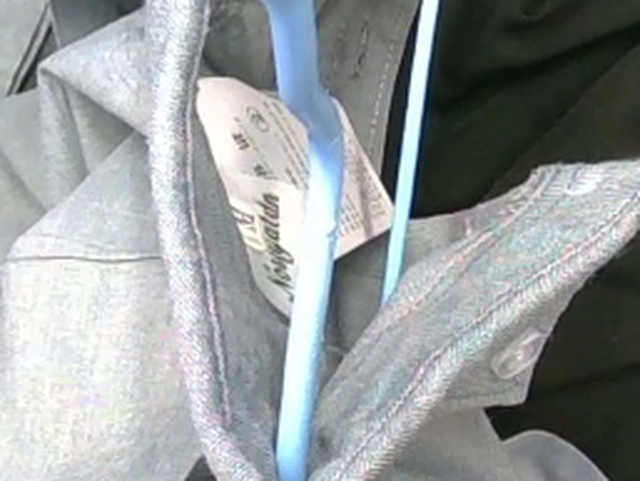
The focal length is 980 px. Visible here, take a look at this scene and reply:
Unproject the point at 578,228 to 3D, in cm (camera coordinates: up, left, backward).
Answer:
(0.2, -3.8, -14.6)

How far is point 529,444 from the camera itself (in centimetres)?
34.8

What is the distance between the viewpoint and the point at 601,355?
35.3 centimetres

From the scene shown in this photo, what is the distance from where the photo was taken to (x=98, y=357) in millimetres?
276

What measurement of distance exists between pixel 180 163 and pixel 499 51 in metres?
0.265

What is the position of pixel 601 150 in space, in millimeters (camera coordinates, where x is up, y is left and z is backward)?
(32, -101, -357)

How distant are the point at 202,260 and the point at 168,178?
13 mm

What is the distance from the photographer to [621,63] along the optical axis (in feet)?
1.205

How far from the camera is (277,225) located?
172 millimetres

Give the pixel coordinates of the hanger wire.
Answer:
[315, 200]

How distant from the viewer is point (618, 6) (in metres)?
0.367

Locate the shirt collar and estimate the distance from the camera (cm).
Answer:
(180, 200), 12.5 cm

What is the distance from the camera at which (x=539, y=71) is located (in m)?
0.377

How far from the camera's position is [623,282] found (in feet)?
1.138
